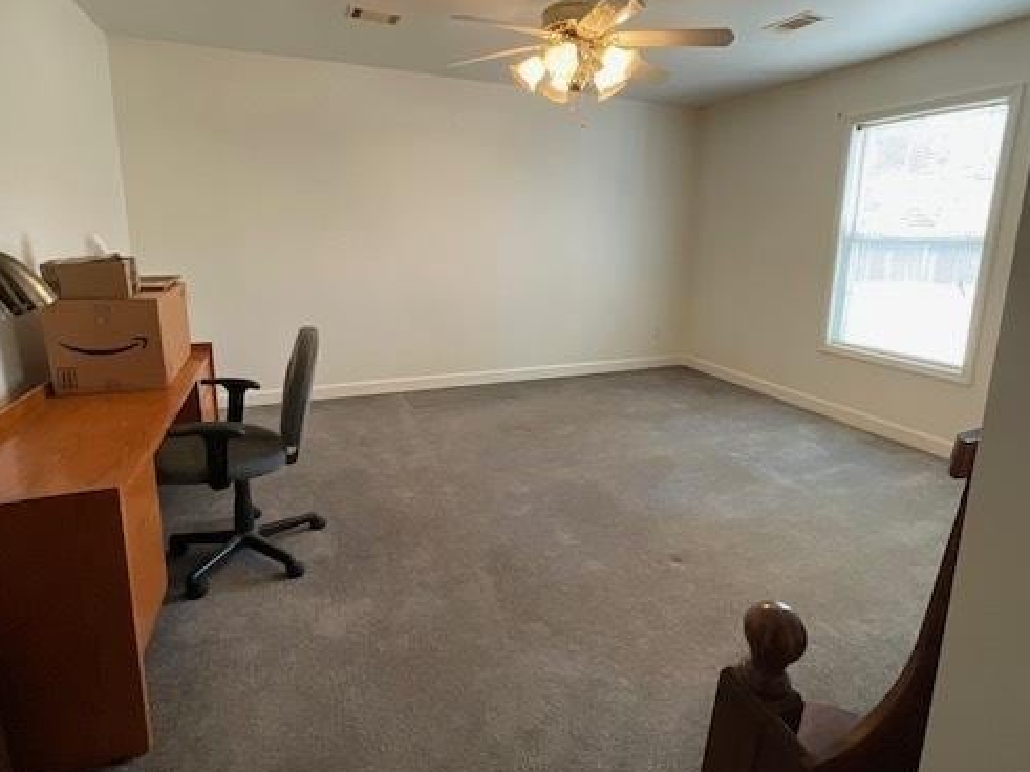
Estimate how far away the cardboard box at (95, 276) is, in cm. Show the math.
Endpoints: (45, 281), (138, 275)
Actual size ~ 36.3 cm
Size in pixels = sqrt((138 - 45)**2 + (281 - 275)**2) = 93 px
Focal length ~ 560 px
Depth = focal length * actual size / size in pixels = 560 * 36.3 / 93 = 218.6 cm
